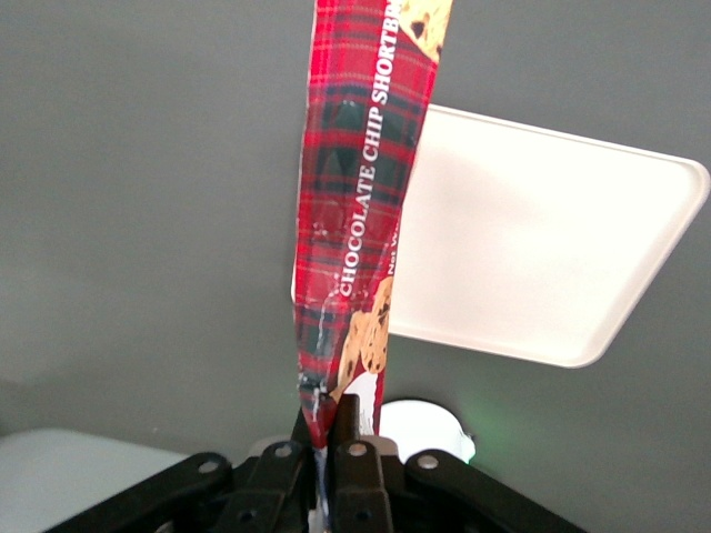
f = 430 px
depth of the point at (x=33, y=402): 67 cm
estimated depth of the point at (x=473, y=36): 37 cm
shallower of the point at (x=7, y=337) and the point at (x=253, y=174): the point at (x=253, y=174)
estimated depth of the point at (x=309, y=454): 12 cm
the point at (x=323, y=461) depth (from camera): 13 cm
